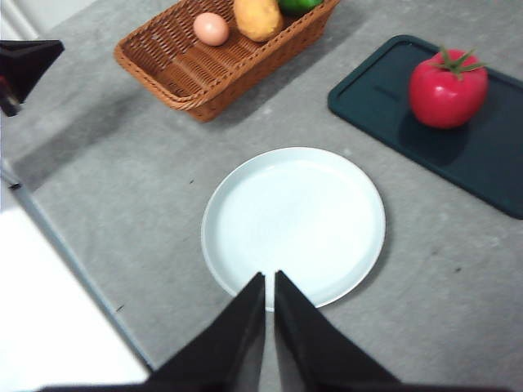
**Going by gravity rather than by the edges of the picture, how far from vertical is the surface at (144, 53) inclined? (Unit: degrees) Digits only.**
12

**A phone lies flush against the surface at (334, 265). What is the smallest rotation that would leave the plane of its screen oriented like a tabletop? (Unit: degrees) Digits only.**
1

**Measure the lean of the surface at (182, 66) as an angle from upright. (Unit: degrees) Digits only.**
89

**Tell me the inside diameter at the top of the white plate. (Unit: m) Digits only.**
0.173

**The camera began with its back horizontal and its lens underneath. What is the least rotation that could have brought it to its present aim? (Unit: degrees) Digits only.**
33

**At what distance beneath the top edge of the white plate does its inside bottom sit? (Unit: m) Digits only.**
0.014

